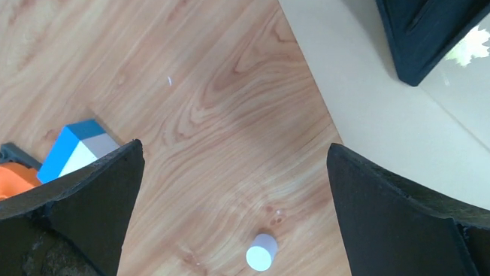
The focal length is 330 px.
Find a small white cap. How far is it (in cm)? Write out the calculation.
Pixel: (261, 252)
Endpoints: (254, 268), (270, 236)
Size in pixels = √((270 - 254)² + (268 - 236)²) = 36 px
Real size ≈ 2.6 cm
Distance from the camera = focal length · real size / size in pixels = 330 · 2.6 / 36 = 23.8 cm
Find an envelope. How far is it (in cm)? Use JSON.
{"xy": [454, 131], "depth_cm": 20.2}
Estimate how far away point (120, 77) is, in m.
0.28
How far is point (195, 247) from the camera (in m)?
0.28
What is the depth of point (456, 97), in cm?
19.9
